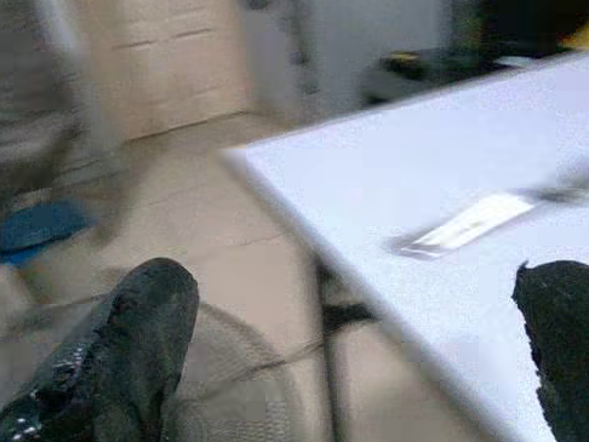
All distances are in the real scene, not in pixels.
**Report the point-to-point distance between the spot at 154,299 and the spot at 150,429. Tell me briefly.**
Estimated: 2.1 centimetres.

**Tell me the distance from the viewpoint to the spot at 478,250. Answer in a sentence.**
That's 31.0 centimetres.

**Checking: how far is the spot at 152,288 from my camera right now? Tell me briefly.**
Approximately 8.7 centimetres.

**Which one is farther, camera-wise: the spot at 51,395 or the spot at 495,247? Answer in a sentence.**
The spot at 495,247 lies farther out.

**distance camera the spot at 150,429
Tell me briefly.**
Somewhere near 7.3 centimetres.

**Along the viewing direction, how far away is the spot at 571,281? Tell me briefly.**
8.3 centimetres from the camera.

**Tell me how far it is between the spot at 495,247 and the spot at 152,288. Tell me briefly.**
Somewhere around 26.9 centimetres.

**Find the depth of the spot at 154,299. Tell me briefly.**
Looks like 8.4 centimetres.

